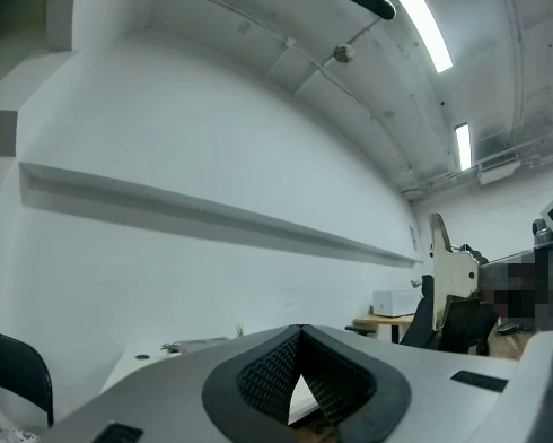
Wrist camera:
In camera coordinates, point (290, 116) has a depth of 1.60 m.
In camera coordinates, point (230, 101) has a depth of 1.20 m.
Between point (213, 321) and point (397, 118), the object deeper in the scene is point (397, 118).
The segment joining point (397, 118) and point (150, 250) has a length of 3.24 m.
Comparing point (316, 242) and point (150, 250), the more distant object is point (316, 242).
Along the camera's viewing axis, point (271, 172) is 1.17 m out.
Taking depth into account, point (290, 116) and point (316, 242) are 1.27 m apart.
